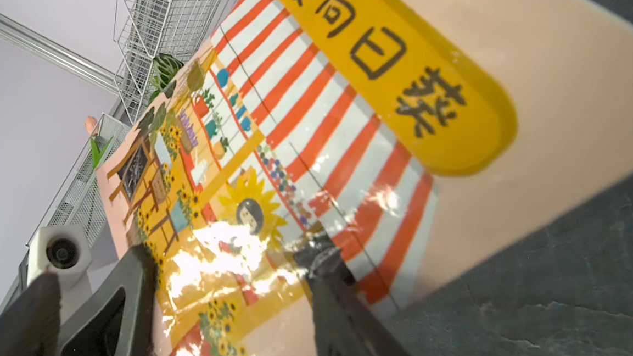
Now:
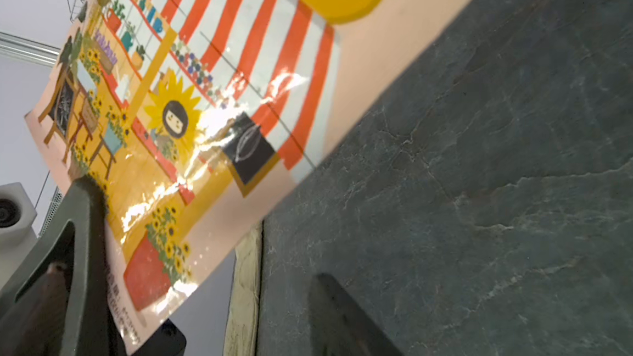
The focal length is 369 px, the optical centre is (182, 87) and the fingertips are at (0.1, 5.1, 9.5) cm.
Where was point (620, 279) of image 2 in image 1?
out of view
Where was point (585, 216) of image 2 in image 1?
[614, 353]
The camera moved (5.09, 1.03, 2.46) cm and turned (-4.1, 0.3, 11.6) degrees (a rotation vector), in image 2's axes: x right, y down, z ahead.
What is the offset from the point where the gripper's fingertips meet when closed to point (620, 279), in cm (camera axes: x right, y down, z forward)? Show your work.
In image 1: out of view, so can't triangulate
Depth by eye: about 15.3 cm
Right of the camera: about 18.2 cm
Down from the camera: about 7.5 cm
Offset = (right, down, depth) - fingertips = (18.2, 7.5, 15.3) - (0.1, 5.1, 9.5) = (18.1, 2.4, 5.8) cm
Would closing now pinch that exact spot? no
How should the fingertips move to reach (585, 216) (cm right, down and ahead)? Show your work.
In image 1: (614, 353)
Lens distortion: small
Corrected for the turn = (614, 353) rotated by (4.1, -0.3, -11.6) degrees = (633, 227)
Shift in x = 633 - 585 = 48 px
Pixels from centre = 633 - 182 = 451 px
Depth = (focal length * move right - pixels from centre * move ahead) / shift = (369 * 5.09 - 451 * 2.46) / 48 = (1878.21 - 1109.46) / 48 = 768.75 / 48 = 16.0 cm
Right of the camera: about 17.5 cm
Down from the camera: about 5.2 cm
Offset = (right, down, depth) - fingertips = (17.5, 5.2, 16.0) - (0.1, 5.1, 9.5) = (17.4, 0.1, 6.5) cm
Would closing now pinch that exact spot? no
